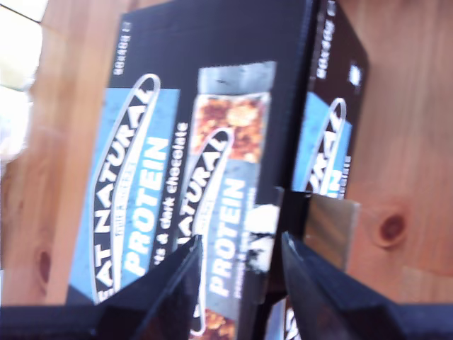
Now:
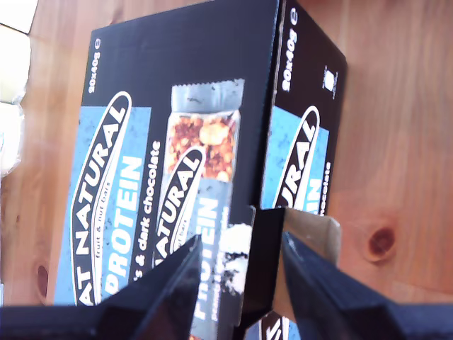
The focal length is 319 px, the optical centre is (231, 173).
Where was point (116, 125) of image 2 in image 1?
[142, 107]
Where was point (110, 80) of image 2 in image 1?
[137, 62]
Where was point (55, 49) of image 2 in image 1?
[67, 38]
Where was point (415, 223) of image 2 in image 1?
[425, 210]
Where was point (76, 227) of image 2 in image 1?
[96, 206]
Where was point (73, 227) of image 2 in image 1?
[94, 205]
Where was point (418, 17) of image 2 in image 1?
[433, 16]
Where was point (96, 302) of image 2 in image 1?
[115, 280]
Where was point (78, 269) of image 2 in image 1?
[97, 247]
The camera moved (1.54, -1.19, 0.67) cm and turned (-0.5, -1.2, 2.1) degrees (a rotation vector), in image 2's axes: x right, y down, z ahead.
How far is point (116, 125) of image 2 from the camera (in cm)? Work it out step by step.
Same point in image 1: (142, 107)
Lens distortion: small
With the camera's turn undone = (142, 107) rotated by (0.5, 1.2, -2.1) degrees = (147, 108)
Shift in x = 147 − 116 = 31 px
Pixels from centre = 147 − 231 = -84 px
Depth = (focal length × move right − pixels from centre × move ahead) / shift = (319 × 1.54 − (-84) × 0.67) / 31 = (491.26 − (-56.28)) / 31 = 547.54 / 31 = 17.7 cm
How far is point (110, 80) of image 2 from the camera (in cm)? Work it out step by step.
Same point in image 1: (137, 62)
Lens distortion: small
With the camera's turn undone = (137, 62) rotated by (0.5, 1.2, -2.1) degrees = (140, 63)
Shift in x = 140 − 110 = 30 px
Pixels from centre = 140 − 231 = -91 px
Depth = (focal length × move right − pixels from centre × move ahead) / shift = (319 × 1.54 − (-91) × 0.67) / 30 = (491.26 − (-60.97)) / 30 = 552.23 / 30 = 18.4 cm
